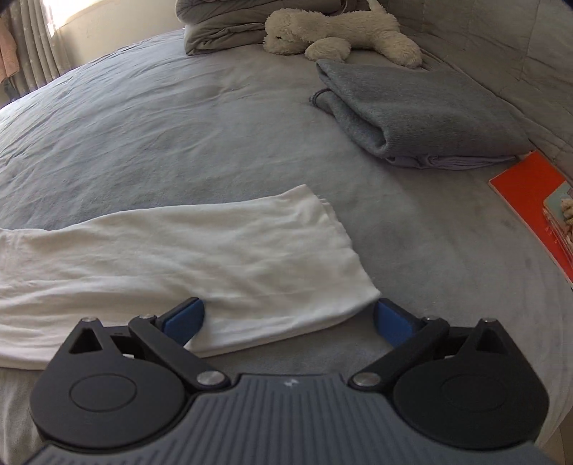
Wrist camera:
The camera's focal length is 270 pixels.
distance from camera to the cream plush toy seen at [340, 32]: 0.402 m.
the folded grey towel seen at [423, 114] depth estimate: 0.193 m.
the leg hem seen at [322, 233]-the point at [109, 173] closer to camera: The leg hem seen at [322, 233].
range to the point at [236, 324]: 0.138 m.
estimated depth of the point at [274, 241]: 0.171 m.
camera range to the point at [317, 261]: 0.159 m.
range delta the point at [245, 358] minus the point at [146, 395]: 0.083 m.
